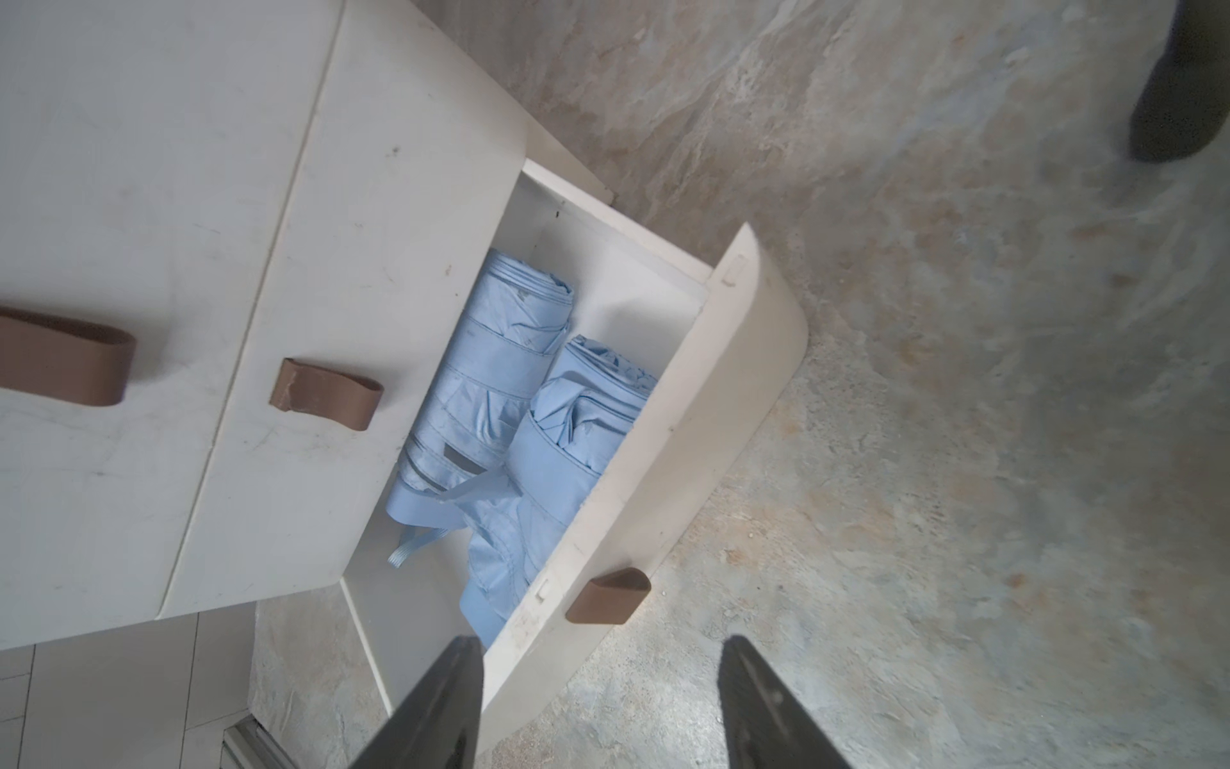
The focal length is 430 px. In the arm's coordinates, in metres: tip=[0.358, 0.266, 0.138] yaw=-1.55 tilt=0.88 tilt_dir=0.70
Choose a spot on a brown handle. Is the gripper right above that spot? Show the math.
Brown handle: at (318, 391)
Spot straight below the gripper: (764, 572)
Offset right in the image ≈ -0.136 m
Offset up in the image ≈ 0.070 m
Image right, in the arm's axes = (cos(yaw), sin(yaw)) = (cos(-1.55), sin(-1.55)) = (0.021, -1.000)
Image up, in the arm's axes = (-sin(yaw), cos(yaw)) = (1.000, 0.021)
Move = offset right * image right + offset up * image up = -0.136 * (0.021, -1.000) + 0.070 * (1.000, 0.021) = (0.067, 0.137) m
New position = tip + move = (0.358, 0.266) + (0.067, 0.137) = (0.425, 0.403) m
Distance to move = sqrt(0.067^2 + 0.137^2) = 0.153 m
Lined up (within 0.02 m)? 0.153 >= 0.02, so no
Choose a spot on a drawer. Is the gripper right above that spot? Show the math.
Drawer: at (711, 327)
Spot straight below the gripper: (764, 572)
Offset right in the image ≈ 0.013 m (measured in the arm's xy plane; from this camera angle, the point appears left of the landing spot)
Offset up in the image ≈ 0.079 m
Image right, in the arm's axes = (cos(yaw), sin(yaw)) = (cos(-1.55), sin(-1.55)) = (0.021, -1.000)
Image up, in the arm's axes = (-sin(yaw), cos(yaw)) = (1.000, 0.021)
Move = offset right * image right + offset up * image up = 0.013 * (0.021, -1.000) + 0.079 * (1.000, 0.021) = (0.079, -0.011) m
New position = tip + move = (0.358, 0.266) + (0.079, -0.011) = (0.437, 0.255) m
Distance to move = sqrt(0.079^2 + (-0.011)^2) = 0.080 m
Lined up (within 0.02 m)? 0.080 >= 0.02, so no
